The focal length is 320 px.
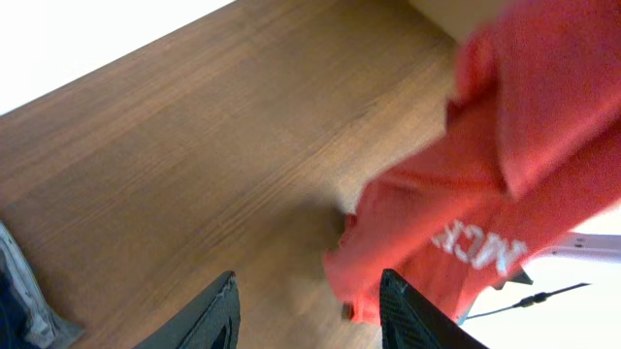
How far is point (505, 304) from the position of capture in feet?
1.89

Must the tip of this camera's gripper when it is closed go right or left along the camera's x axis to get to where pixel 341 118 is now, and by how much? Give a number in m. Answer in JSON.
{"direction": "right", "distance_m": 0.066}

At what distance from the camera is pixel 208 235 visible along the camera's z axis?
1.724 ft

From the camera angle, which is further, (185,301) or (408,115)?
(408,115)

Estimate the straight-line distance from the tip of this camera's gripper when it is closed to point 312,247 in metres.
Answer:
0.47

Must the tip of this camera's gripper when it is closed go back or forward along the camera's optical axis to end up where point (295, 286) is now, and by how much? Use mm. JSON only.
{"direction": "forward", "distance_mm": 428}

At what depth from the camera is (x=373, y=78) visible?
2.476 feet

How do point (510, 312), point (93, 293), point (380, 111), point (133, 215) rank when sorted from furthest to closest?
point (380, 111) > point (510, 312) > point (133, 215) > point (93, 293)

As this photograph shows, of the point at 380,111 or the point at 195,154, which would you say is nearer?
the point at 195,154

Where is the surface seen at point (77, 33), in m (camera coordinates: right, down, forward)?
(-0.394, -0.239, 0.525)

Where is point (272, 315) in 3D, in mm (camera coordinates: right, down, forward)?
(-62, 223, 498)

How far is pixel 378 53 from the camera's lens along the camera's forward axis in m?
0.79

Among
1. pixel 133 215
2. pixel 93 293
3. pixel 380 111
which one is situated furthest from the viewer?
pixel 380 111

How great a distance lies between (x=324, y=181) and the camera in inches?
24.17

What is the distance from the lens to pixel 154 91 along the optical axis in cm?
61.0

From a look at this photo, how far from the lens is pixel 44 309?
414 mm

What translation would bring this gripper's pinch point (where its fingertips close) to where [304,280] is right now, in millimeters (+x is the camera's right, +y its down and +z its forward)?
(-11, 144, 435)

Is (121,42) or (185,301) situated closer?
(185,301)

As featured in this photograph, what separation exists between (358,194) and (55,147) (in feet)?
1.77

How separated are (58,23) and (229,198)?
383 mm

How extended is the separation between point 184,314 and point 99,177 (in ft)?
1.85

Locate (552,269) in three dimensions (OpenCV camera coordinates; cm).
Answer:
(32.4, 12.7, 41.8)

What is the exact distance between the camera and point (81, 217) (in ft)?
1.62

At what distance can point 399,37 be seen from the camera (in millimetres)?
837

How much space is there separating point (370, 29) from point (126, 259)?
75.7cm

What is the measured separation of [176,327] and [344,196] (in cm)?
55.6

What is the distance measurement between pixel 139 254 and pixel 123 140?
20.9 centimetres
